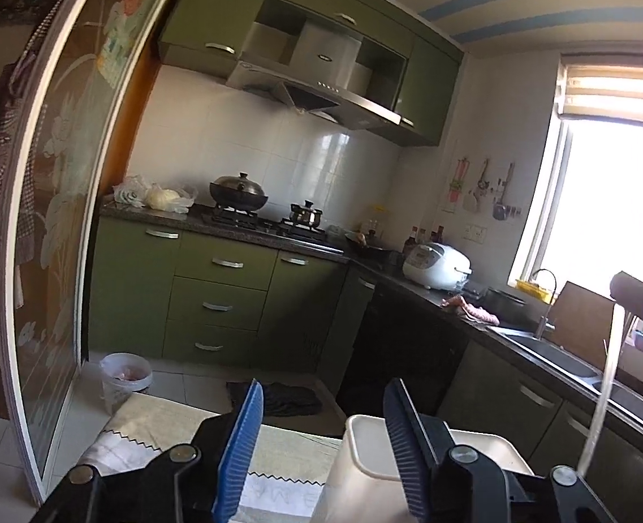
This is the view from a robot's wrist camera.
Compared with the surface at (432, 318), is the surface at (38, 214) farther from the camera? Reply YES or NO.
NO
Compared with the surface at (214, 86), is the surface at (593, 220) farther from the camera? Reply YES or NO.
NO
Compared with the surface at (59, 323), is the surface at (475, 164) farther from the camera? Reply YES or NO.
YES
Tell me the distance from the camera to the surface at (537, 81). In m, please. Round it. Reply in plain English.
Roughly 1.5 m.
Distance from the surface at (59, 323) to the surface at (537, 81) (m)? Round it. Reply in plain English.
Somewhere around 2.6 m.
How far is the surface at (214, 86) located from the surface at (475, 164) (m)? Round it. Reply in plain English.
Roughly 1.6 m.
